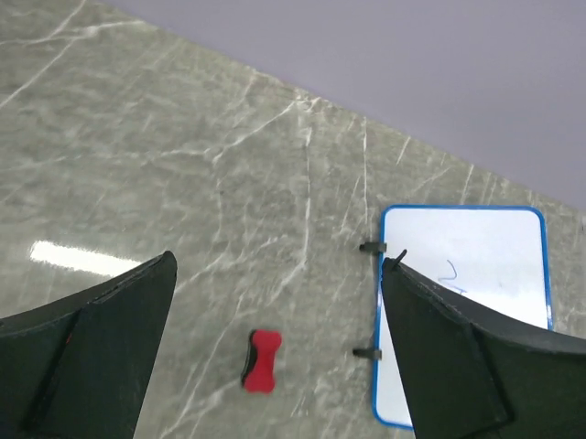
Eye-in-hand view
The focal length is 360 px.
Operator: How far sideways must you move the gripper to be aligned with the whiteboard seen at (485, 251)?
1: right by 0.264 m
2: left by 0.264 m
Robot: 1
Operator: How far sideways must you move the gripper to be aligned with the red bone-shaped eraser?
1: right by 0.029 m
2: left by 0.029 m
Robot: 2
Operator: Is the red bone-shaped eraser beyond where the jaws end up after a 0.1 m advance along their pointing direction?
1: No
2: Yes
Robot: 1
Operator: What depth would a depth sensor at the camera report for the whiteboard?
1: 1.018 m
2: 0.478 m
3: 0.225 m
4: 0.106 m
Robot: 2
